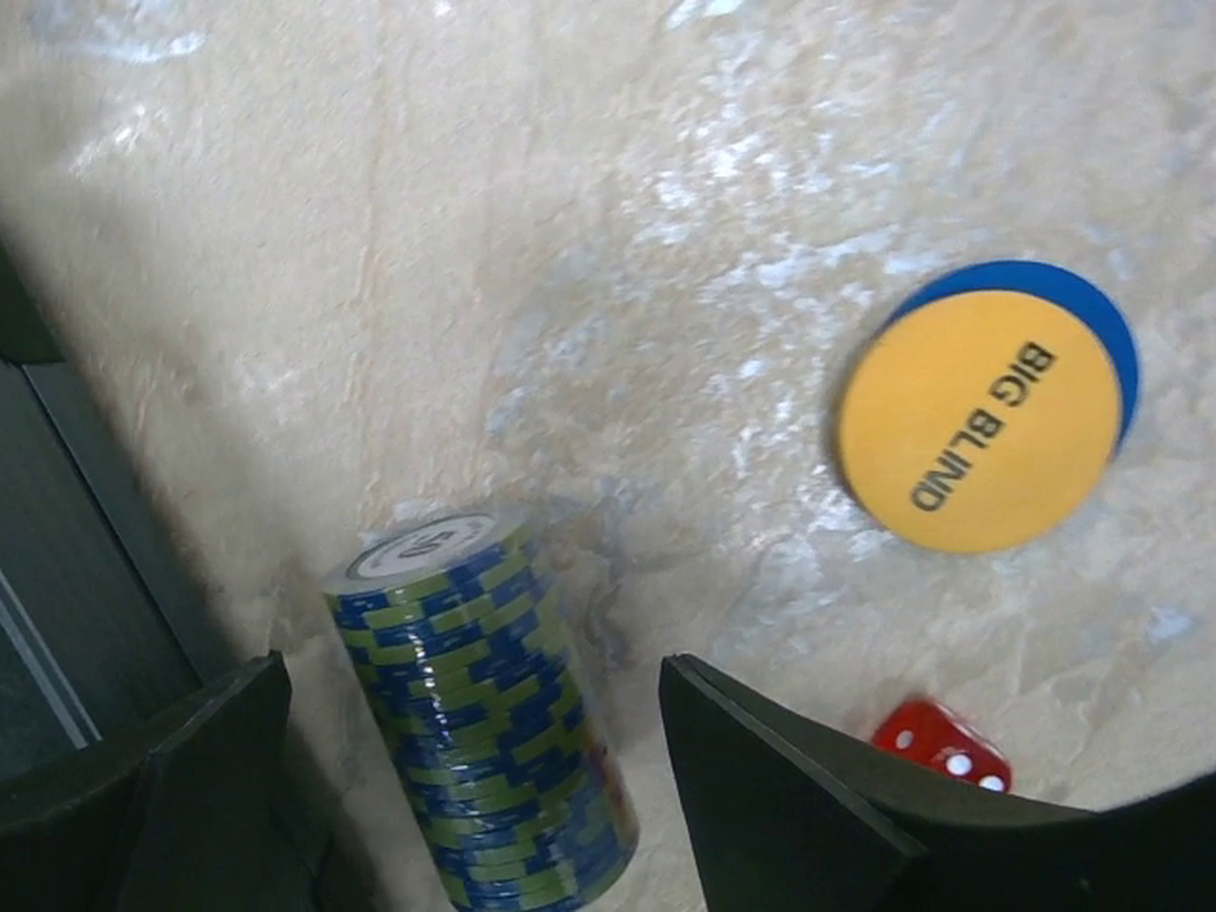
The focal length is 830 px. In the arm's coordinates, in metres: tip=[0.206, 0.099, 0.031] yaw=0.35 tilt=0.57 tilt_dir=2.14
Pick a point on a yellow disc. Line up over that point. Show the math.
Yellow disc: pixel (983, 390)
Going straight down, the gripper lands at: (472, 669)
Gap right in the image ≈ 0.089 m
Gap up in the image ≈ 0.048 m
Image right, in the arm's axes = (cos(yaw), sin(yaw)) = (cos(0.35), sin(0.35)) = (0.939, 0.343)
Image up, in the arm's axes = (-sin(yaw), cos(yaw)) = (-0.343, 0.939)
Move = gap right * image right + gap up * image up = 0.089 * (0.939, 0.343) + 0.048 * (-0.343, 0.939) = (0.067, 0.076) m
Target = tip + move = (0.206, 0.099) + (0.067, 0.076) = (0.273, 0.175) m
Length of the move = sqrt(0.067^2 + 0.076^2) = 0.101 m
Already lined up (within 0.02 m)? 0.101 >= 0.02, so no
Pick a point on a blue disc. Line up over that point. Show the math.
Blue disc: pixel (1026, 276)
Going straight down, the gripper lands at: (472, 669)
Gap right in the image ≈ 0.096 m
Gap up in the image ≈ 0.068 m
Image right, in the arm's axes = (cos(yaw), sin(yaw)) = (cos(0.35), sin(0.35)) = (0.939, 0.343)
Image up, in the arm's axes = (-sin(yaw), cos(yaw)) = (-0.343, 0.939)
Move = gap right * image right + gap up * image up = 0.096 * (0.939, 0.343) + 0.068 * (-0.343, 0.939) = (0.067, 0.097) m
Target = tip + move = (0.206, 0.099) + (0.067, 0.097) = (0.273, 0.196) m
Length of the move = sqrt(0.067^2 + 0.097^2) = 0.118 m
Already lined up (within 0.02 m)? 0.118 >= 0.02, so no
